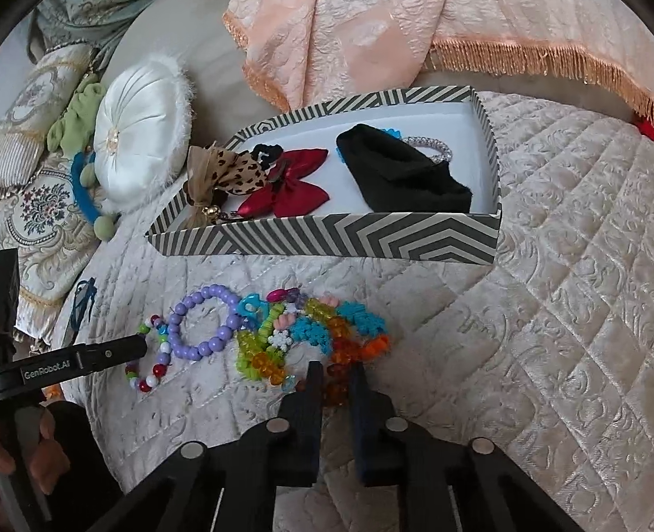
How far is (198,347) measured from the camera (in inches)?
6.29

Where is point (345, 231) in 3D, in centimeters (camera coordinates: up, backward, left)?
(1.9, -15.2, -1.0)

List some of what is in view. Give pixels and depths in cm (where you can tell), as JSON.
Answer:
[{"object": "peach fringed cloth", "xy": [417, 30]}, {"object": "purple bead bracelet", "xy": [203, 321]}, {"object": "striped box", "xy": [327, 240], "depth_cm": 16.5}, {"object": "black cloth", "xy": [399, 170], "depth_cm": 14.1}, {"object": "white round cushion", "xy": [142, 129], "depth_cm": 42.0}, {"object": "multicoloured bead bracelet", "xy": [149, 364]}]

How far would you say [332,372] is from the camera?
0.12m

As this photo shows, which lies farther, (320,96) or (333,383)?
(320,96)

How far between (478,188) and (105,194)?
0.80 metres

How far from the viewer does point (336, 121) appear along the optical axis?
0.33m

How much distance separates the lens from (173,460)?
53mm

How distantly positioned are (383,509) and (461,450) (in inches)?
1.87

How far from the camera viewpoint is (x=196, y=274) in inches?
9.22

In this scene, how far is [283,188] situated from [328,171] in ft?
0.16

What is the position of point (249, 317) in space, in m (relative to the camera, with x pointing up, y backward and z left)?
(-0.030, -0.160, 0.046)

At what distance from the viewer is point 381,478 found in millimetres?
58

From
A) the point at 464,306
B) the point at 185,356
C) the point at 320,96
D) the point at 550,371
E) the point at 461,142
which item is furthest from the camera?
the point at 320,96

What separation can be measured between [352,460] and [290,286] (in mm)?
112

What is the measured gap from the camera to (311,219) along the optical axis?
153 mm

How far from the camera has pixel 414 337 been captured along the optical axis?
0.12 metres

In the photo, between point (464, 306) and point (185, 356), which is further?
point (185, 356)
